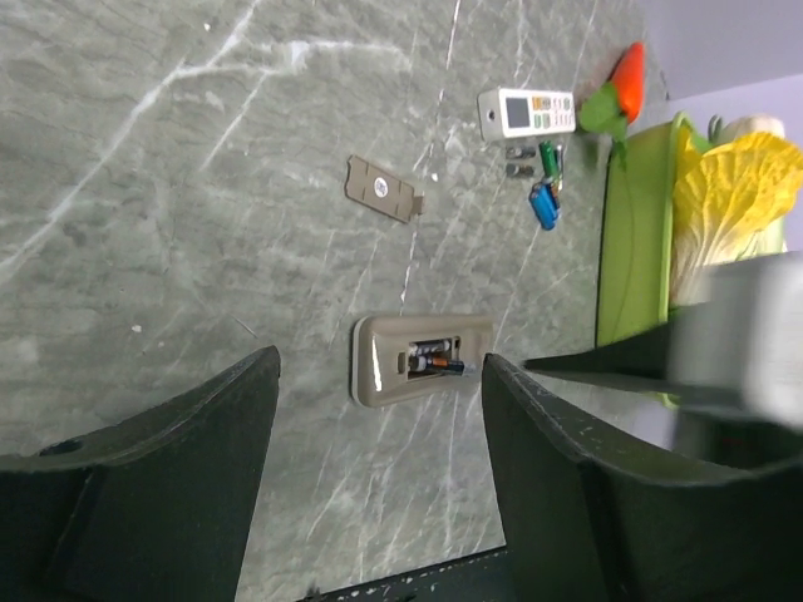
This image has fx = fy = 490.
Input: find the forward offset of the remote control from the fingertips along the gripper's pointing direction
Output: 261 mm.
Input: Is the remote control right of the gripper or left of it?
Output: Pretty sure it's right.
